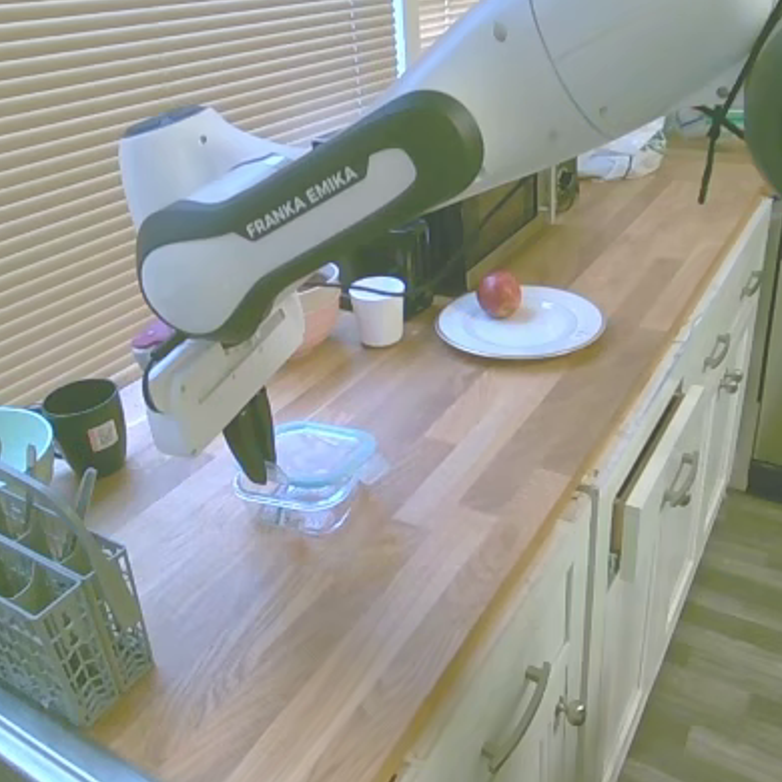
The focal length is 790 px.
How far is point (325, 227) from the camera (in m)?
0.46
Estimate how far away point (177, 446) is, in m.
0.64
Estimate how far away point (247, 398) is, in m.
0.71
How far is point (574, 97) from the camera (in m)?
0.42
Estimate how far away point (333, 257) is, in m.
0.47
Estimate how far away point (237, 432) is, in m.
0.73
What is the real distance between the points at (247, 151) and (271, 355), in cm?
21.9
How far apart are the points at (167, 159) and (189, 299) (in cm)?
13.3
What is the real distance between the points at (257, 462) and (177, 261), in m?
0.30
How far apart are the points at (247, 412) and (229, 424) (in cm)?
2.0
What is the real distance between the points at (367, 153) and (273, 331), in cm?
33.3
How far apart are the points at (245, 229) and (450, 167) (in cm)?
13.2
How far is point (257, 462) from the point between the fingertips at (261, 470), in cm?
2.7
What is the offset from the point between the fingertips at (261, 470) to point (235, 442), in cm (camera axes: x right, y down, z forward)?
-1.8, -3.2, -3.5
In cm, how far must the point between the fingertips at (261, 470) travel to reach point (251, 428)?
6.4
